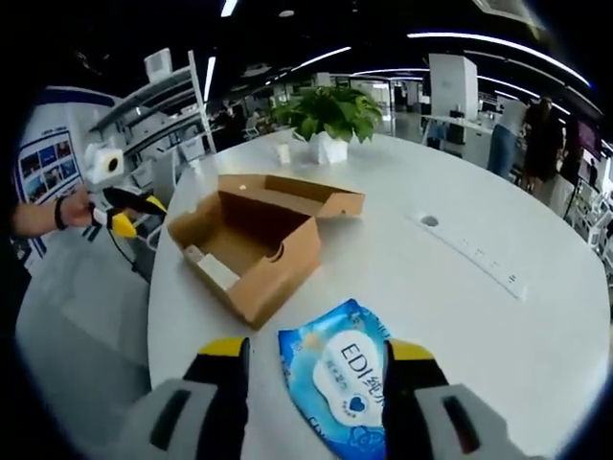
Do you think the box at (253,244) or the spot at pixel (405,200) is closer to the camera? box at (253,244)
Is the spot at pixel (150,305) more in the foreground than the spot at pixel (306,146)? Yes.
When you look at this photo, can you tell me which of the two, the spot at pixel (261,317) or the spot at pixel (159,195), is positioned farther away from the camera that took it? spot at pixel (159,195)
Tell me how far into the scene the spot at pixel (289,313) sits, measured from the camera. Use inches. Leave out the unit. 10.5
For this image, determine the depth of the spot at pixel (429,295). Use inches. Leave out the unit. 9.9
